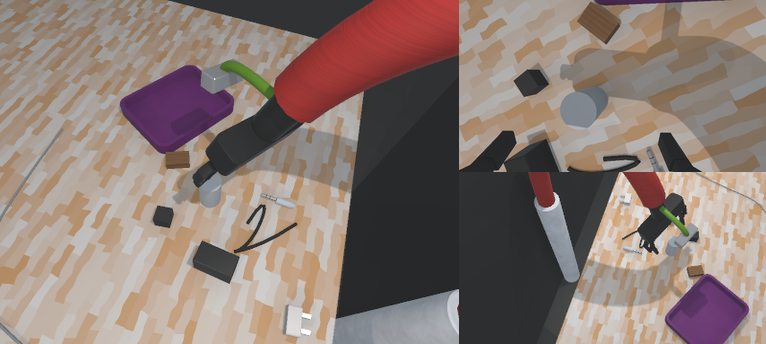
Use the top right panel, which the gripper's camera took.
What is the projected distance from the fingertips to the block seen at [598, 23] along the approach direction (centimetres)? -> About 11.8 centimetres along the axis.
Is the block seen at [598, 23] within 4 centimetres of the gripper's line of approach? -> No.
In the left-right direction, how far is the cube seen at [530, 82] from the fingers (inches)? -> Roughly 3.3 inches to the left for the cube seen at [530, 82].
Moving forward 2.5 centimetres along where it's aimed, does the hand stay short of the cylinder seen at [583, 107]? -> Yes.
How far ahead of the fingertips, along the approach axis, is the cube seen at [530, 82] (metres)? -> About 0.100 metres, forward only.
